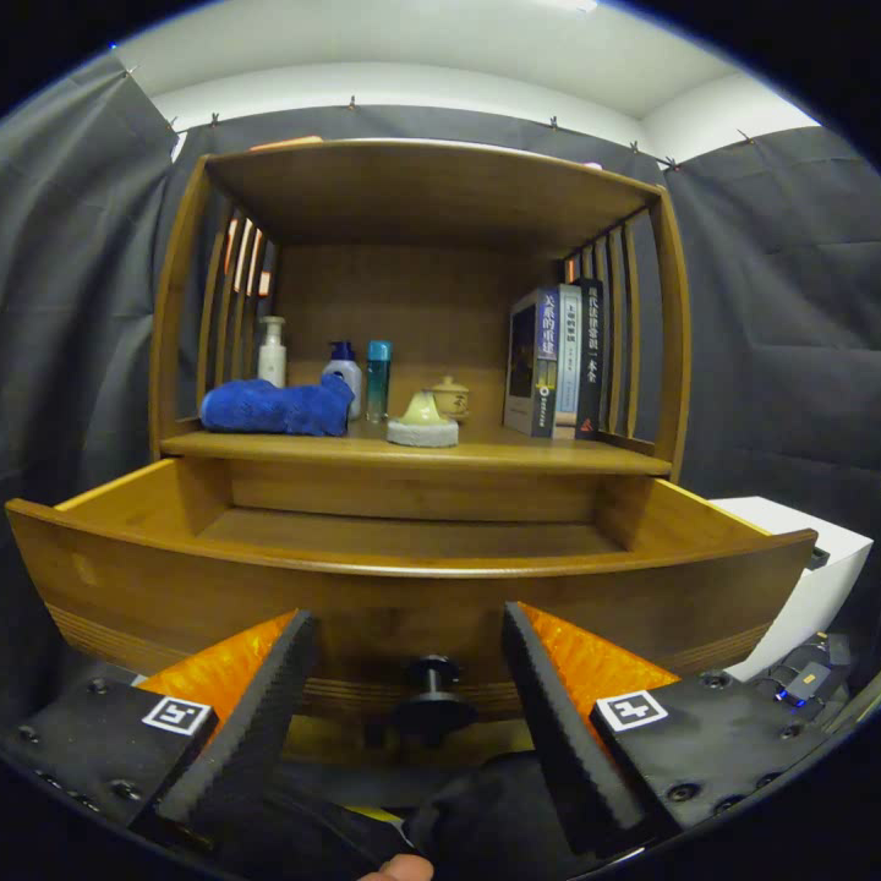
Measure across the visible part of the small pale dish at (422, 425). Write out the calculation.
True size ≈ 6.4 cm
Edge pixels: (390, 418), (450, 418)
Size in the image = 450 − 390 = 60 px
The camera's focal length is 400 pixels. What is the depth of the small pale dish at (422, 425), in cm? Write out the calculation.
Distance from the camera = focal length × true size ÷ size in the image = 400 × 6.4 ÷ 60 = 42.7 cm
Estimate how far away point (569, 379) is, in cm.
52.5
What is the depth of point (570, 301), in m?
0.503
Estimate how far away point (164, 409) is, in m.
0.346
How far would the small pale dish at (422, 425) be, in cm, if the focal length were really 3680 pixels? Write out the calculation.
Distance from the camera = focal length × true size ÷ size in the image = 3680 × 6.4 ÷ 60 = 392.5 cm
